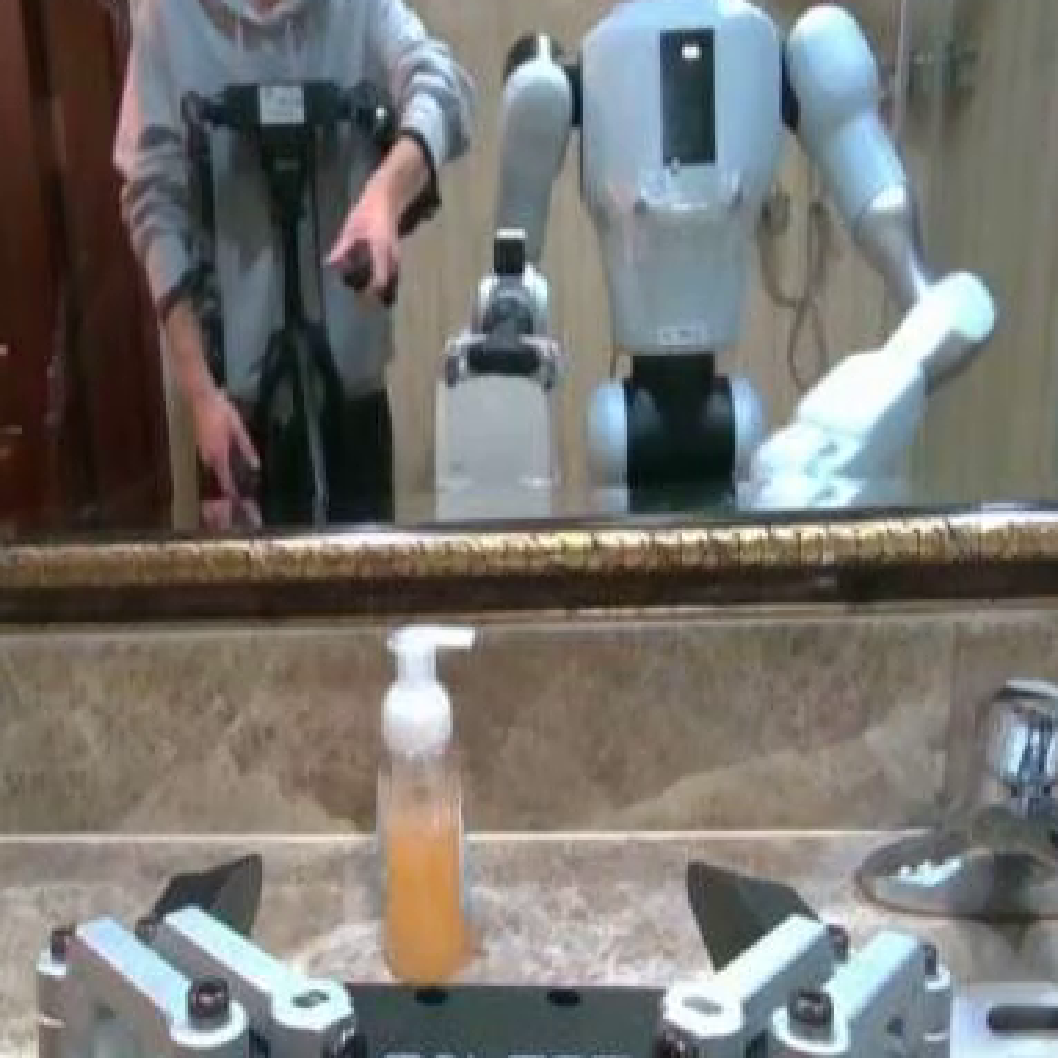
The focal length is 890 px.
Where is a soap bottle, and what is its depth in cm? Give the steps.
Location: (429, 943)
Endpoints: (379, 803), (462, 804)
Apparent span = √((462 - 379)² + (804 - 803)²) = 83 px
Actual span ≈ 4.0 cm
Depth = focal length · actual span / apparent span = 890 · 4.0 / 83 = 42.9 cm
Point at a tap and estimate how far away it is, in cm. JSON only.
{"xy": [1012, 852], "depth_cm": 42.8}
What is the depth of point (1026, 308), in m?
1.928
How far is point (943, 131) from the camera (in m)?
2.187
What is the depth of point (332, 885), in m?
0.496
